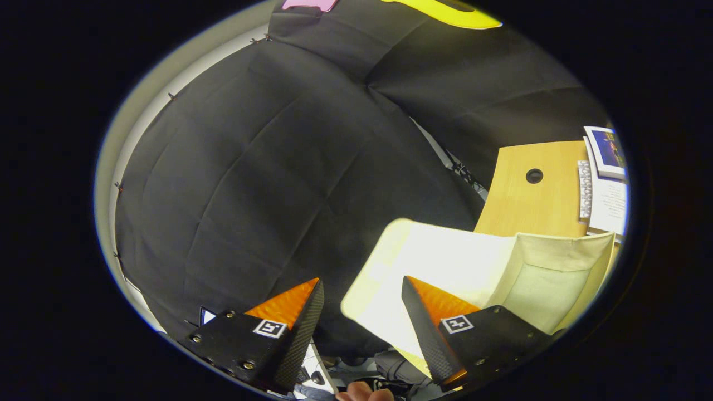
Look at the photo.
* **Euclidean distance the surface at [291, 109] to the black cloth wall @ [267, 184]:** 33.8 cm
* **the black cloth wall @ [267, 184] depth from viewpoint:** 57.0 cm
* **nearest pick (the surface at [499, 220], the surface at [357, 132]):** the surface at [499, 220]
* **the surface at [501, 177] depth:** 46.1 cm
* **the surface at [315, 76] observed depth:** 56.0 cm
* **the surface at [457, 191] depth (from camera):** 87.6 cm
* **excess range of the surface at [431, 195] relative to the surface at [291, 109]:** 25.6 cm
